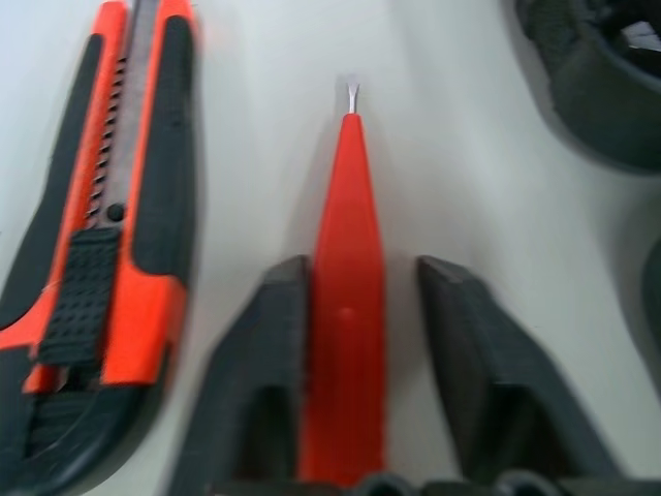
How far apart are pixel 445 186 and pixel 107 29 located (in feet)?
0.369

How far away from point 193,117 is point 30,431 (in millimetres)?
86

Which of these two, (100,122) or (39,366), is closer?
(39,366)

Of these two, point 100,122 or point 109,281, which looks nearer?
point 109,281

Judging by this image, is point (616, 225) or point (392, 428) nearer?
point (392, 428)

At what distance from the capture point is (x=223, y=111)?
0.401ft

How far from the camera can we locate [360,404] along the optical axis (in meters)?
0.086

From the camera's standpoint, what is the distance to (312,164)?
0.371 ft

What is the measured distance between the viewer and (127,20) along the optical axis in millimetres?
128

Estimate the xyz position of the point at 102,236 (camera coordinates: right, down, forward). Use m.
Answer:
(-0.052, -0.004, 0.094)

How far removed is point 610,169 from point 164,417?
5.21 inches

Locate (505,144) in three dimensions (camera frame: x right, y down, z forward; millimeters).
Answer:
(52, -32, 119)

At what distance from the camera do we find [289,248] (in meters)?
0.102

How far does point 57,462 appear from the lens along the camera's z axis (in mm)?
75

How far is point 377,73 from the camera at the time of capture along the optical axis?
0.129m

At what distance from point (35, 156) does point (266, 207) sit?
6.9 cm

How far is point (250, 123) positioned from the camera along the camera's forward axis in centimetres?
12.0

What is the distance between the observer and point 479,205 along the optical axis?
11.0 centimetres

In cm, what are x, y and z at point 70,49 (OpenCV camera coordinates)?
(-8.3, -6.6, 13.1)

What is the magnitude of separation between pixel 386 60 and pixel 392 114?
0.023 metres
